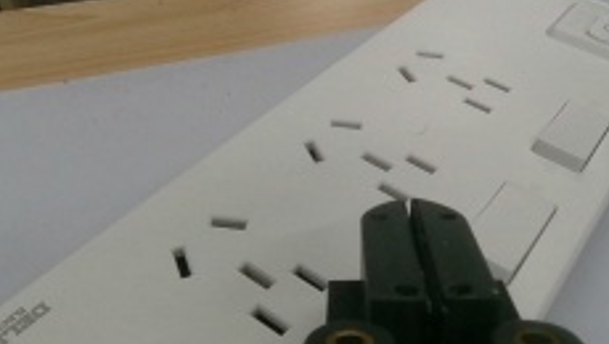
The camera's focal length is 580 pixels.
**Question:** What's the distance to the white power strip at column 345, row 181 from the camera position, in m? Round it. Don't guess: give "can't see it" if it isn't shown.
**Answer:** 0.14 m.

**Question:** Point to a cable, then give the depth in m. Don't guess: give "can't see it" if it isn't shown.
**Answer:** can't see it

